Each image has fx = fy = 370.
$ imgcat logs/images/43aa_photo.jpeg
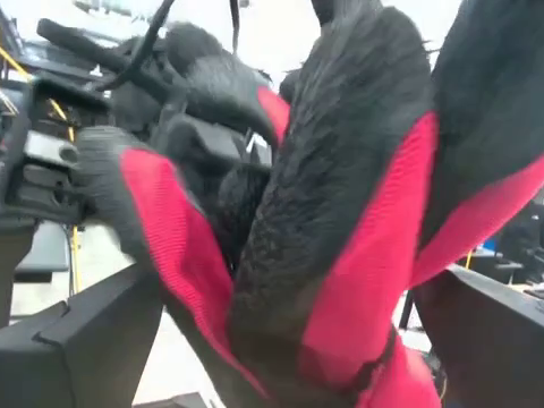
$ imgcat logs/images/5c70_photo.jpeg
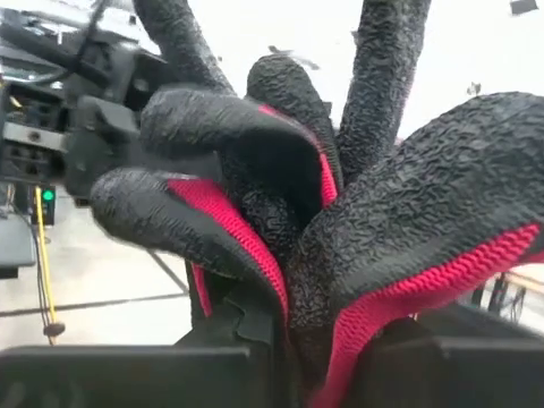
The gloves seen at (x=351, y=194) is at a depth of 7.6 centimeters.
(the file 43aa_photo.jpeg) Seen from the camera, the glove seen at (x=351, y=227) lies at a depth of 6.6 centimeters.
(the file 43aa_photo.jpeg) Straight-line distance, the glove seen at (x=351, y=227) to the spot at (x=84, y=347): 5.1 centimeters.
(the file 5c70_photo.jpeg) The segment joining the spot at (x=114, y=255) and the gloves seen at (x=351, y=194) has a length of 394.8 centimeters.
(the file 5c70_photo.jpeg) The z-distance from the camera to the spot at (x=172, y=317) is 269.9 centimeters.
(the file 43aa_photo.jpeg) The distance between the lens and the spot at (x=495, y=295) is 8.0 centimeters.
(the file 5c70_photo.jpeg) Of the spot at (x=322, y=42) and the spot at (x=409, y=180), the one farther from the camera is the spot at (x=322, y=42).
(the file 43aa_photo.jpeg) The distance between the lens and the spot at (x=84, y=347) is 6.1 centimeters.
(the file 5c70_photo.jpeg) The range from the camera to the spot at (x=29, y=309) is 244.5 centimeters.
